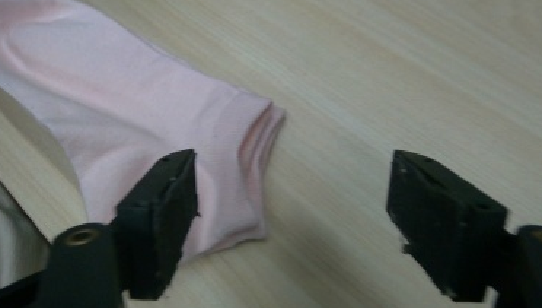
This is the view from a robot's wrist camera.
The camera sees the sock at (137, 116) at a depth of 6in.
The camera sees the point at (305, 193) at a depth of 6in.
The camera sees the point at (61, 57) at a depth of 7in.
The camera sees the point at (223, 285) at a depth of 5in.
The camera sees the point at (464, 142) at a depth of 6in.
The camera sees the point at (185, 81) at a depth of 7in.
